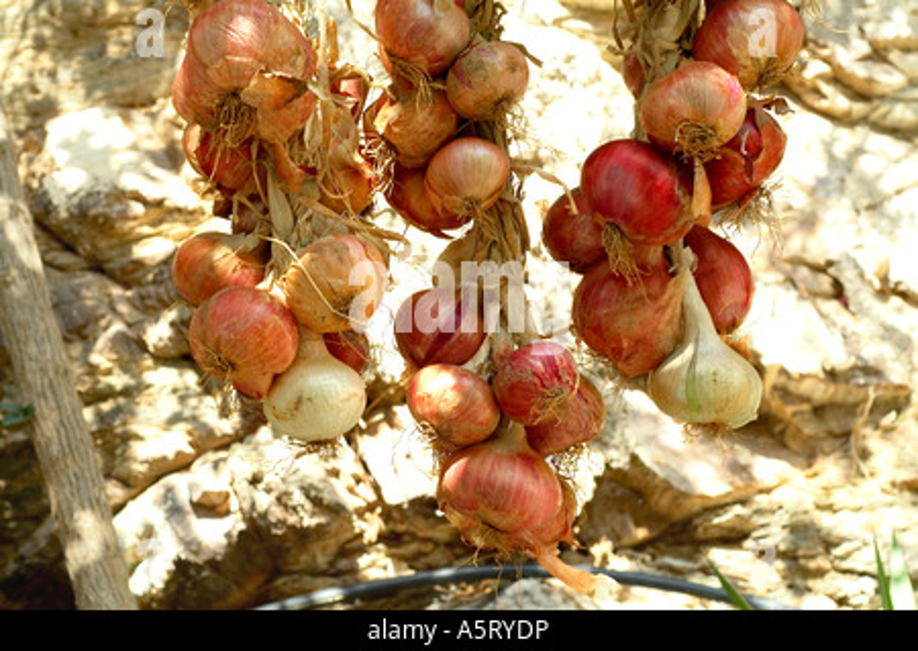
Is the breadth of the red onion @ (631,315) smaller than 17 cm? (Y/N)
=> Y
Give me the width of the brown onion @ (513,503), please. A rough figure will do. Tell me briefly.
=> About 7 cm.
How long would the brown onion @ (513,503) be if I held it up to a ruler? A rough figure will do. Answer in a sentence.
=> My estimate is 12 cm.
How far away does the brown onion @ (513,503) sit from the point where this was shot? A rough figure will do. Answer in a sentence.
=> The brown onion @ (513,503) sits about 86 cm away.
